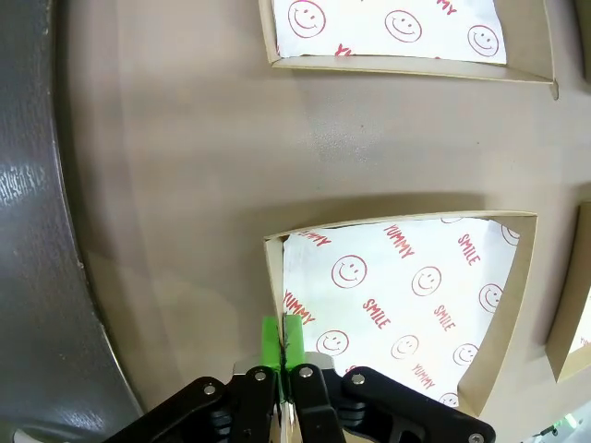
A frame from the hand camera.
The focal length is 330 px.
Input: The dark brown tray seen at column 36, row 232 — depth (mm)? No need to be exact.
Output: 139
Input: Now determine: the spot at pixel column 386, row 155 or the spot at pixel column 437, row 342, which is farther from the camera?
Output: spot at pixel column 437, row 342
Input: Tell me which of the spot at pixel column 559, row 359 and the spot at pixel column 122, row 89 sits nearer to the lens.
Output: spot at pixel column 122, row 89
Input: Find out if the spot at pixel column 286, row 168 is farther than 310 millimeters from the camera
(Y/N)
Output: N.
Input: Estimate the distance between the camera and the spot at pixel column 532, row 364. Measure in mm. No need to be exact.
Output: 213
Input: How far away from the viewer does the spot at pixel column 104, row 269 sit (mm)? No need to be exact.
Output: 154
